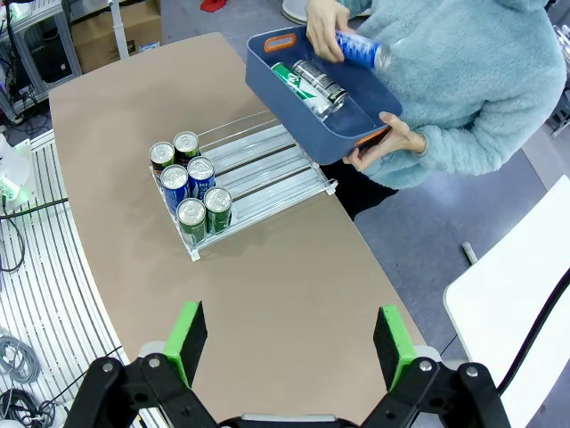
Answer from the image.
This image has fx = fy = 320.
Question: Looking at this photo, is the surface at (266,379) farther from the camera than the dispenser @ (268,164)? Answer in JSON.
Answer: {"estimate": false}

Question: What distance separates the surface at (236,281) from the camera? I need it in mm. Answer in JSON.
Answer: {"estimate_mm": 659}

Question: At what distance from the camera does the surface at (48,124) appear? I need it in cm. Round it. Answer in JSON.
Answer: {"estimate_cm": 158}

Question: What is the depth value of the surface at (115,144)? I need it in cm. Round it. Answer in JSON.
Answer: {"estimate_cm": 72}

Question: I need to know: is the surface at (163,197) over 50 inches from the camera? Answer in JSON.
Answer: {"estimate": false}

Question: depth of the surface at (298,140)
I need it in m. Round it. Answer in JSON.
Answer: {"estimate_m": 0.55}

